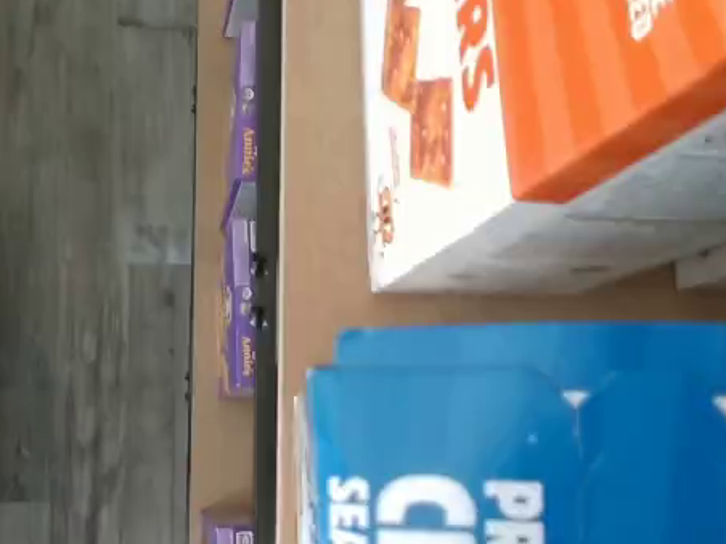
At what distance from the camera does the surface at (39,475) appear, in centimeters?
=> 96.4cm.
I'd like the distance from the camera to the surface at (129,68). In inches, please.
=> 41.7in.
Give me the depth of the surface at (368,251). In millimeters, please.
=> 331mm.
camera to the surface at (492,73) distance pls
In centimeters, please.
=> 21.3cm.
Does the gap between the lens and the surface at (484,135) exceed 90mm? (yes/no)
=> Yes.
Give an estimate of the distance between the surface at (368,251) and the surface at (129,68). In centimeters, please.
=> 80.2cm.
